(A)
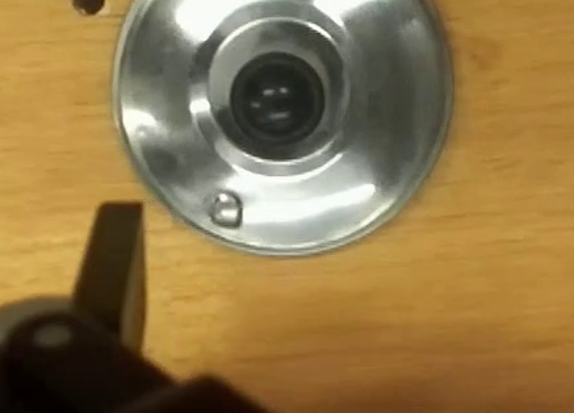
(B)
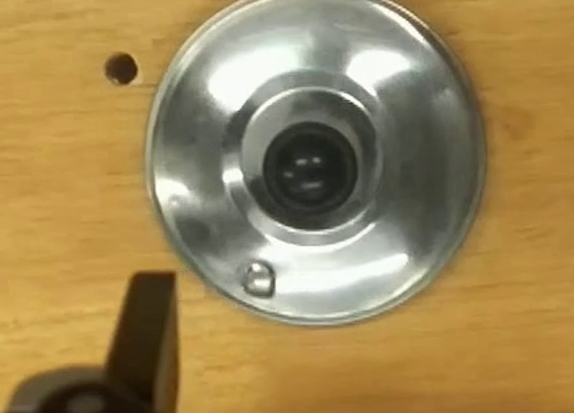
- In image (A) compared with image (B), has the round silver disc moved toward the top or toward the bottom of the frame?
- toward the top
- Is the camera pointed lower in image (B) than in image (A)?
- no
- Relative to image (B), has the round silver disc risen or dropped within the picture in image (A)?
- risen
